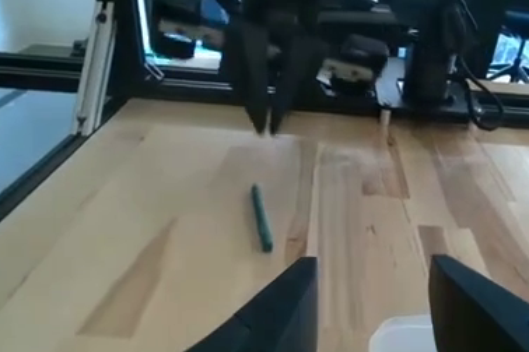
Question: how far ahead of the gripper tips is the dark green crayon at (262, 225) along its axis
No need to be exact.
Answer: roughly 0.22m

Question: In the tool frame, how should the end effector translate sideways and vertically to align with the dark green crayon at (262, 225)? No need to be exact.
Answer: 0.06m to the left / 0.09m down

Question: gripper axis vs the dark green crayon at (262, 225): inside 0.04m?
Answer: no

